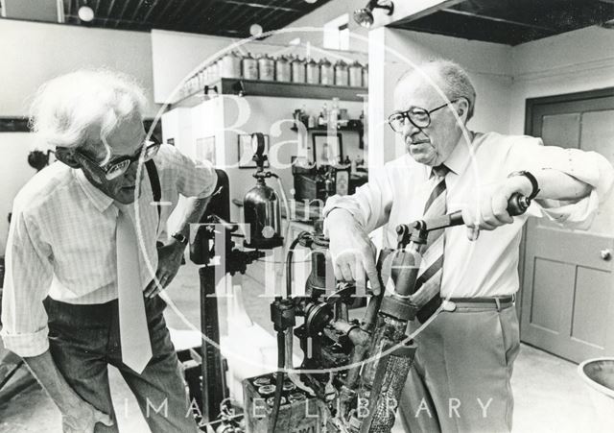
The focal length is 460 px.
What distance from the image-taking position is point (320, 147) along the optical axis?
586 cm

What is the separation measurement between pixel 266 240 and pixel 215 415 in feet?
3.14

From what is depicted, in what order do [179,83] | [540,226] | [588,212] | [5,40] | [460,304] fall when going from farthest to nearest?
1. [179,83]
2. [5,40]
3. [540,226]
4. [460,304]
5. [588,212]

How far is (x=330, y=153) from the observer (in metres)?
5.80

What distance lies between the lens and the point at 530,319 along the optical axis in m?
3.49

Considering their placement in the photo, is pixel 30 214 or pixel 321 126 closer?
pixel 30 214

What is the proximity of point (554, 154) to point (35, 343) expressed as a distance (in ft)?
5.08

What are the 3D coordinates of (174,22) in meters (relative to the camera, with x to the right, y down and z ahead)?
(-2.51, -3.67, 8.65)

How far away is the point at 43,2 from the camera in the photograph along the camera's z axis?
646 cm

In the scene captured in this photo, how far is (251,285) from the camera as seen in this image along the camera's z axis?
5.80 metres

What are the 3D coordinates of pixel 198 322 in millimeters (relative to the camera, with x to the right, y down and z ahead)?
(-1062, 1029, 4457)

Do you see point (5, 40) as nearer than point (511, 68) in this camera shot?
No

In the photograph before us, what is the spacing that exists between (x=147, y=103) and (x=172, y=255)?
59 cm

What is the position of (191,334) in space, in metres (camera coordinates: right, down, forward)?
(-0.90, 0.92, 3.55)

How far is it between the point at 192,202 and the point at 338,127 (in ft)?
12.9

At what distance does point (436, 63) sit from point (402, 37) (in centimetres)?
78

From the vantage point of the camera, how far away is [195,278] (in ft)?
20.2

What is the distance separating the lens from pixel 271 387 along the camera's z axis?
4.91 feet

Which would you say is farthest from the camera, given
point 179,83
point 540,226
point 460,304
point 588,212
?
point 179,83

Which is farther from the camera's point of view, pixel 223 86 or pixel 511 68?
pixel 223 86

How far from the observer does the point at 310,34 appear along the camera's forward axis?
25.5 feet

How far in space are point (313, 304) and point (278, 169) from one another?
15.6 ft

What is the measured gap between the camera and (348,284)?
124cm
